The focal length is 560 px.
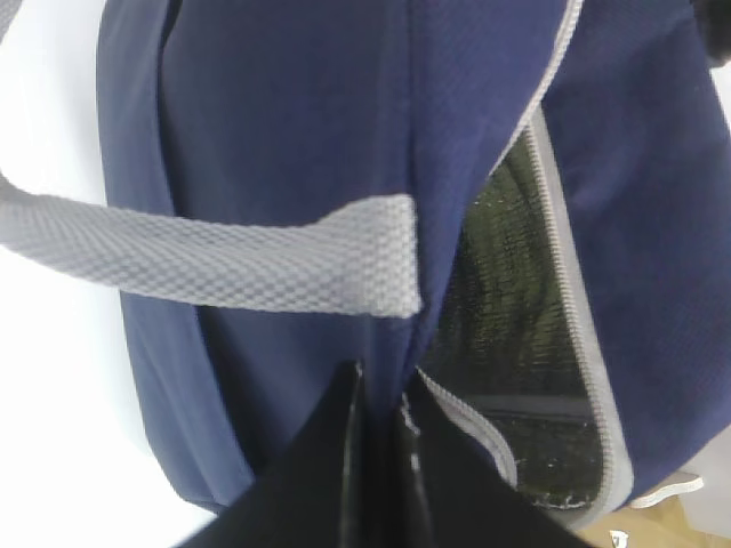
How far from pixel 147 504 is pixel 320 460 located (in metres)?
0.218

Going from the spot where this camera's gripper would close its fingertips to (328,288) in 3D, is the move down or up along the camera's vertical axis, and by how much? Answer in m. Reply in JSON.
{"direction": "up", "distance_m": 0.026}

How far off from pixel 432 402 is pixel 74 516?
8.62 inches

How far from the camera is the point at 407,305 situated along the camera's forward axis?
93 millimetres

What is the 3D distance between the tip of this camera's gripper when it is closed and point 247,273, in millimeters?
42

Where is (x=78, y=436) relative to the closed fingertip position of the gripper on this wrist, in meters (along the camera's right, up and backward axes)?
(-0.129, -0.048, -0.129)

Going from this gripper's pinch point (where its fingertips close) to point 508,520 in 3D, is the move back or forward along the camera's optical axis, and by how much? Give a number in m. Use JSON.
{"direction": "back", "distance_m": 0.055}

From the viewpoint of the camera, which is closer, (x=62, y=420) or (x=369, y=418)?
(x=369, y=418)

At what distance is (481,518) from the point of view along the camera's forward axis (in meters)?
0.066

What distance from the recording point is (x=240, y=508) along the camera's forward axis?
0.068 meters

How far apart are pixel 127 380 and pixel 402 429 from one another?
20.9 cm

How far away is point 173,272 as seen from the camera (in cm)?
10.0

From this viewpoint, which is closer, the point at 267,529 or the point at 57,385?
the point at 267,529

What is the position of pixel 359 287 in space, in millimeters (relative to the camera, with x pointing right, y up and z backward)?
(-1, -5, -95)

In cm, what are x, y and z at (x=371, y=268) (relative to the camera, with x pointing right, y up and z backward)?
(0.1, -0.2, -9.4)

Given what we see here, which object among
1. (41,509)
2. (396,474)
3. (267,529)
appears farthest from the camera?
(41,509)

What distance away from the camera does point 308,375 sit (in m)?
0.124

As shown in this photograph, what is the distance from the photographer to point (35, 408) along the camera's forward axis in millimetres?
245

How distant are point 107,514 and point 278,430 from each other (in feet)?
0.515

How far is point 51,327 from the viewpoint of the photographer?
0.829ft

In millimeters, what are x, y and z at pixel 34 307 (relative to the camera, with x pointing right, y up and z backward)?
(-146, -23, -251)

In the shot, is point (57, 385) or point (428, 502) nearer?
point (428, 502)

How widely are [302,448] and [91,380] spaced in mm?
209

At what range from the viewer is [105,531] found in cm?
24.8

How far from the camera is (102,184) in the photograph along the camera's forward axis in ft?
0.884

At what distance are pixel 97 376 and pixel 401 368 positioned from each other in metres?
0.212

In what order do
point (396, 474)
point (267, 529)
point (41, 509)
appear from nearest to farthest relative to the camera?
point (267, 529) < point (396, 474) < point (41, 509)
